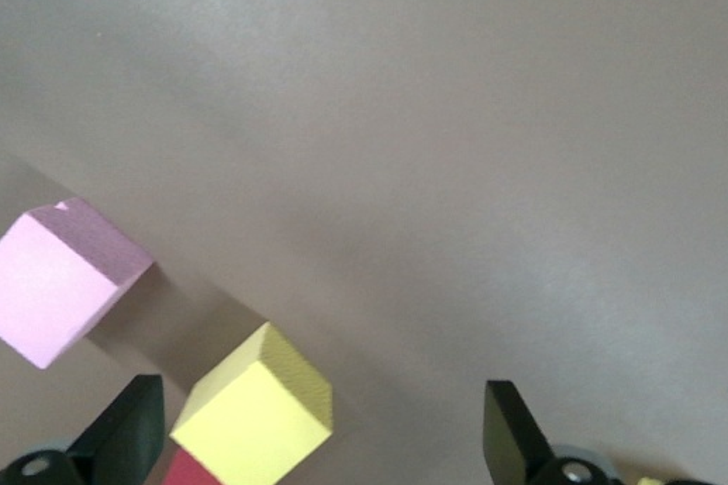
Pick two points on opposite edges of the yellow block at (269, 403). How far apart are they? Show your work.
True span: about 8.2 cm
Edge pixels: (204, 466), (310, 364)
Span in pixels = sqrt((310 - 204)^2 + (466 - 364)^2) = 147 px
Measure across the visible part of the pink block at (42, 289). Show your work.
True span: about 8.2 cm
Edge pixels: (1, 338), (104, 218)
Span in pixels = sqrt((104 - 1)^2 + (338 - 218)^2) = 158 px
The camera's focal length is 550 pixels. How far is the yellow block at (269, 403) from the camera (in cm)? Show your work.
Depth = focal length * true span / span in pixels = 550 * 8.2 / 147 = 30.7 cm
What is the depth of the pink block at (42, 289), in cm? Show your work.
Depth = focal length * true span / span in pixels = 550 * 8.2 / 158 = 28.5 cm
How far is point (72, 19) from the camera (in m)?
0.314
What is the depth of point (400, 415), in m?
0.360
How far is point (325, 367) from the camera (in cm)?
35.3
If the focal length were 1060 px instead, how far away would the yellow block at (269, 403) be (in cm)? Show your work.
Depth = focal length * true span / span in pixels = 1060 * 8.2 / 147 = 59.1 cm
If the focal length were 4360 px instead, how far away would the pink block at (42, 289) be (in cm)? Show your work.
Depth = focal length * true span / span in pixels = 4360 * 8.2 / 158 = 226.3 cm
